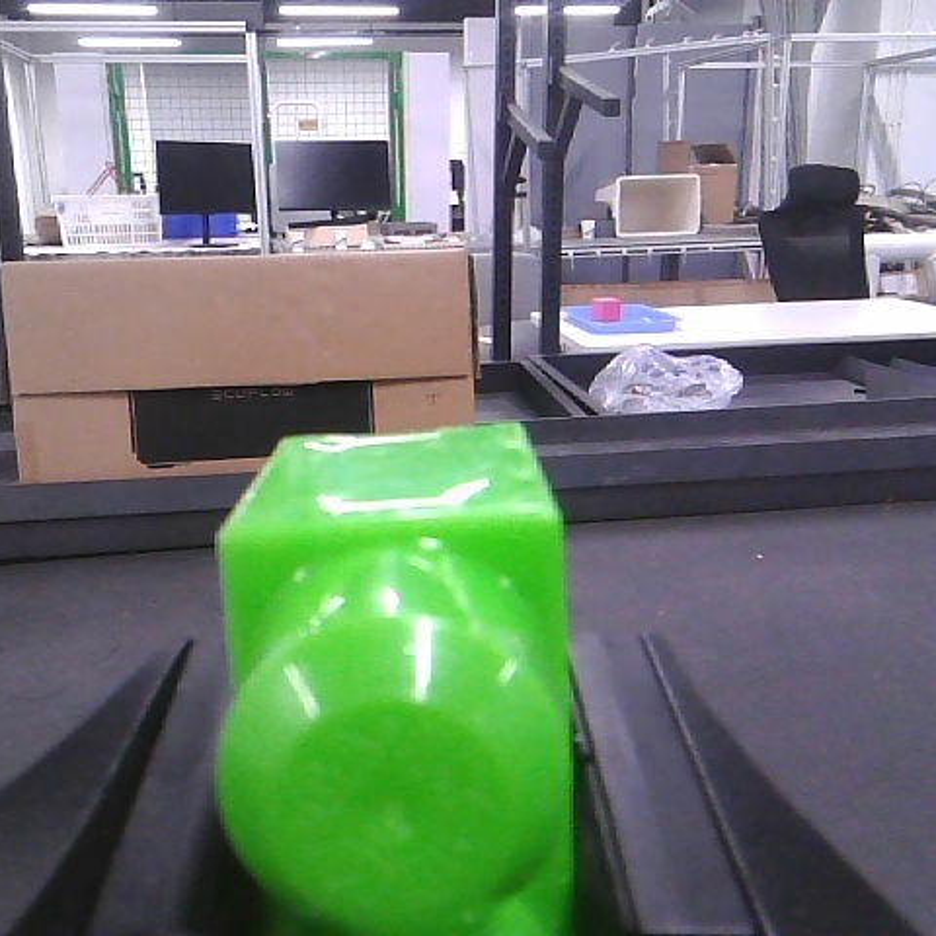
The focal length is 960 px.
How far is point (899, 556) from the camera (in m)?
0.91
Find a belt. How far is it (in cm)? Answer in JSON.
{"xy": [812, 624], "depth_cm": 78.1}
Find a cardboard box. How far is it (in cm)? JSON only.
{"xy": [236, 361], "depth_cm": 94.2}
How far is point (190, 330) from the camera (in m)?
0.93
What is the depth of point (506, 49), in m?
1.86
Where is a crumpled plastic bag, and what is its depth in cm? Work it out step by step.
Location: (667, 377)
Opposite edges: (591, 382), (741, 375)
Apparent size = sqrt((741 - 591)**2 + (382 - 375)**2) = 150 px
Real size ~ 26.4 cm
Depth = focal length * real size / apparent size = 960 * 26.4 / 150 = 169.0 cm
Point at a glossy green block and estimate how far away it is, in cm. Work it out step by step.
Location: (392, 566)
Opposite edges: (231, 679), (570, 679)
Apparent size = 570 - 231 = 339 px
Real size ~ 3.1 cm
Depth = focal length * real size / apparent size = 960 * 3.1 / 339 = 8.8 cm
